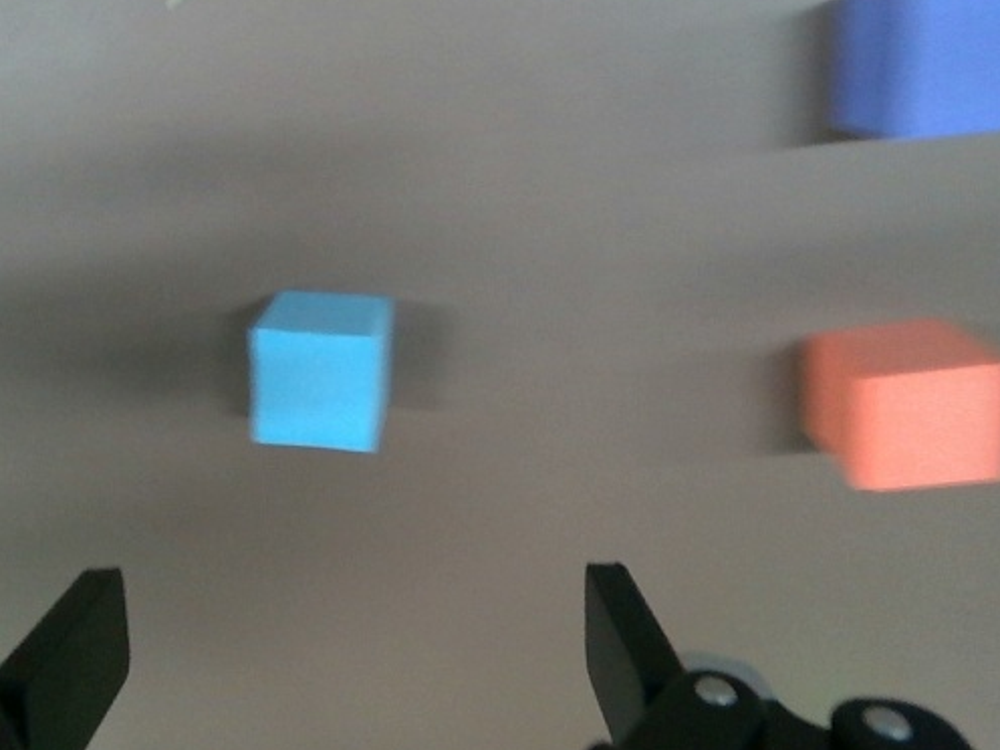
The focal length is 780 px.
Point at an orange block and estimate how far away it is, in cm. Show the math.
Position in the image: (908, 402)
Edge pixels: (904, 320), (919, 487)
Span in pixels = √((919 - 904)² + (487 - 320)²) = 168 px
True span ≈ 8.4 cm
Distance from the camera = focal length × true span / span in pixels = 780 × 8.4 / 168 = 39.0 cm
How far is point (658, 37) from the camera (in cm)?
36.5
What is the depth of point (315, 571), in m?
0.479
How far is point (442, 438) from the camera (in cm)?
44.3
